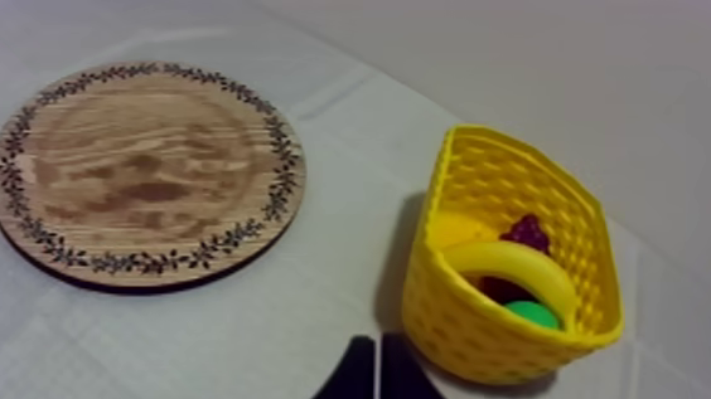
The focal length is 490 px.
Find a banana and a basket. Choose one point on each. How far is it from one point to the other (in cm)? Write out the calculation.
Banana: pixel (504, 259), depth ≈ 39.8 cm
Basket: pixel (499, 183), depth ≈ 49.0 cm
Offset in the image plane ≈ 7.6 cm
Depth offset = 49.0 - 39.8 = 9.2 cm
Distance = √(offset in the image plane² + depth offset²) = √(7.6² + 9.2²) = 11.9 cm
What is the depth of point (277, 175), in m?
0.443
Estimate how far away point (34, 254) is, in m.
0.291
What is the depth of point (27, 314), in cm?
27.0
